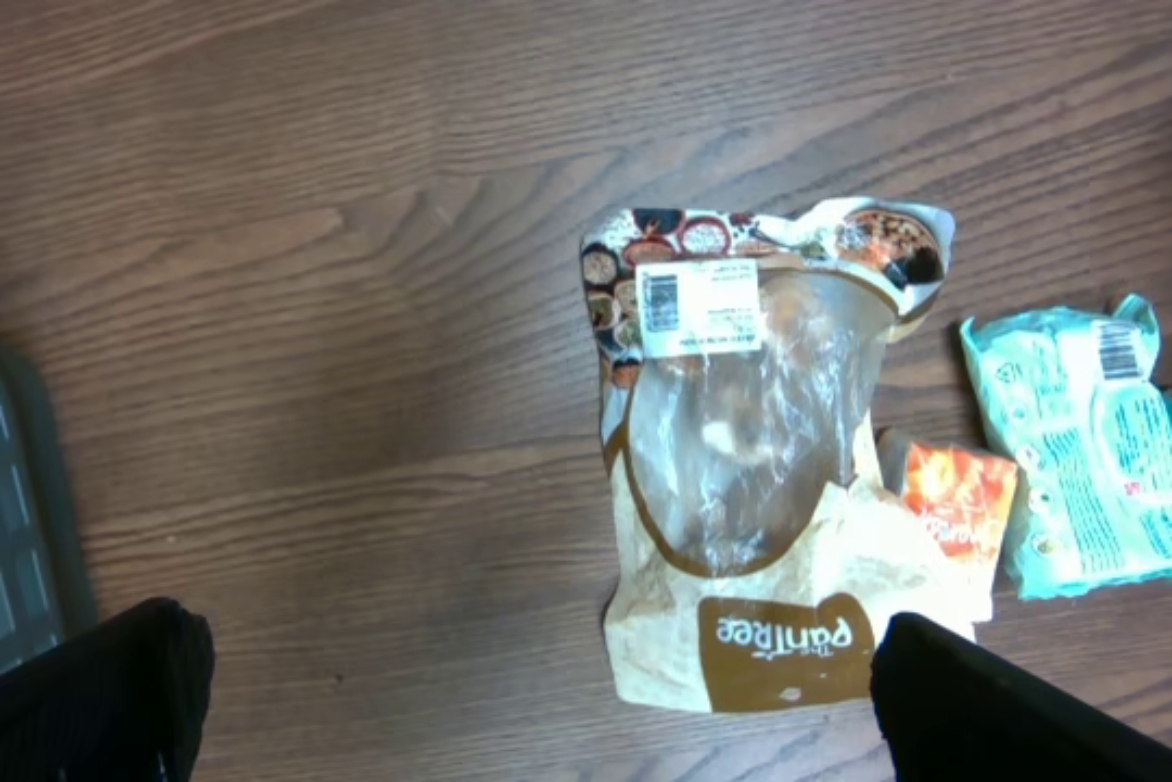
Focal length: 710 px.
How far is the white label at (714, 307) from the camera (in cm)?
28.0
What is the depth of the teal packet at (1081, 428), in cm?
29.6
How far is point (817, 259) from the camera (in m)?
0.28
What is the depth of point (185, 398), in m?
0.33
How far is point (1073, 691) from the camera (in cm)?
32.7
